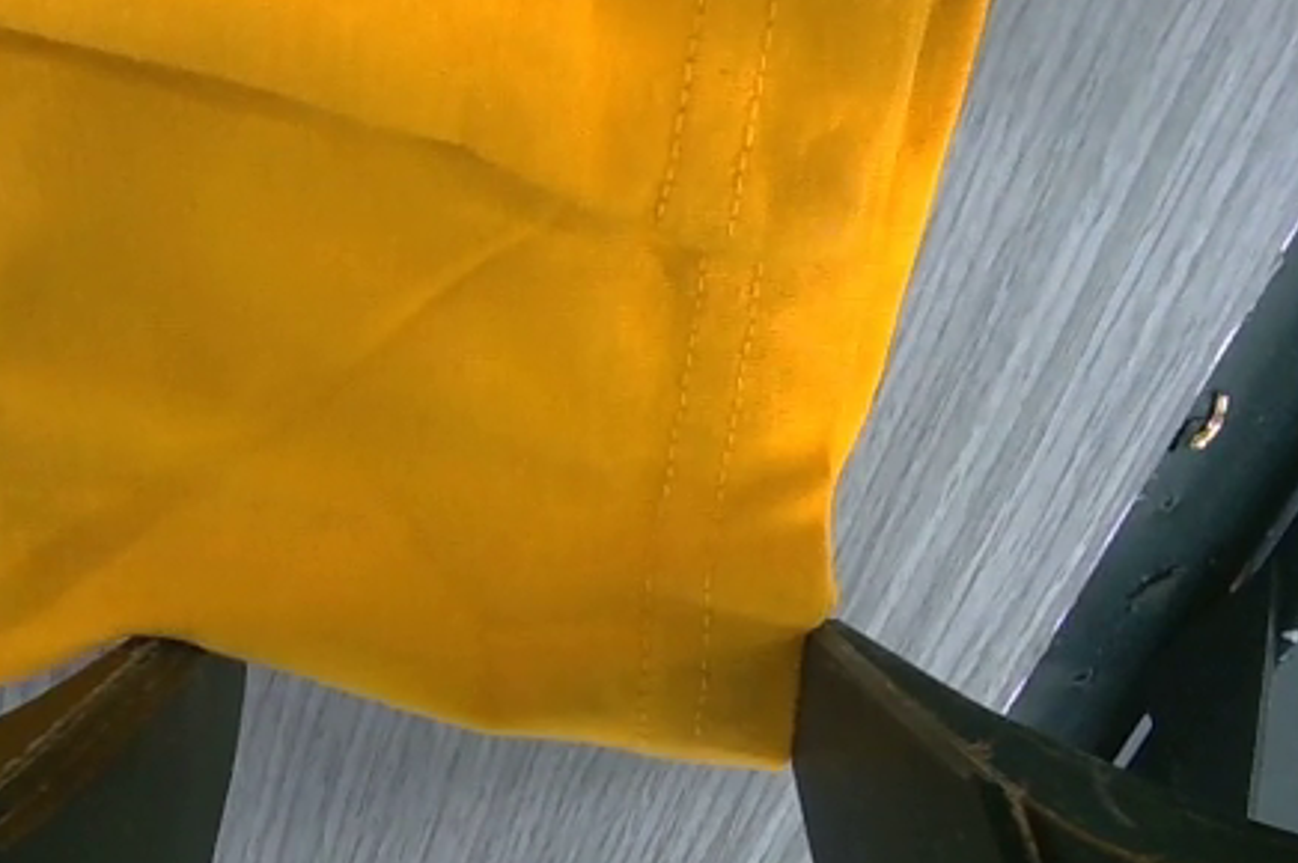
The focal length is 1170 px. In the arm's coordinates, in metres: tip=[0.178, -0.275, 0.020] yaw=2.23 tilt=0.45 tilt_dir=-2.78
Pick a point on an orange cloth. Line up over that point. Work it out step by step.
Orange cloth: at (299, 218)
Where the gripper would land: (508, 630)
Offset right in the picture ≈ -0.022 m
Offset up in the picture ≈ 0.053 m
Picture right, in the arm's axes = (cos(yaw), sin(yaw)) = (cos(2.23), sin(2.23)) = (-0.612, 0.790)
Picture up, in the arm's axes = (-sin(yaw), cos(yaw)) = (-0.790, -0.612)
Move = offset right * picture right + offset up * picture up = -0.022 * (-0.612, 0.790) + 0.053 * (-0.790, -0.612) = (-0.028, -0.050) m
New position = tip + move = (0.178, -0.275) + (-0.028, -0.050) = (0.150, -0.325) m
Distance to move = sqrt((-0.028)^2 + (-0.050)^2) = 0.057 m
Lined up before the move (within 0.02 m)? 0.057 >= 0.02, so no
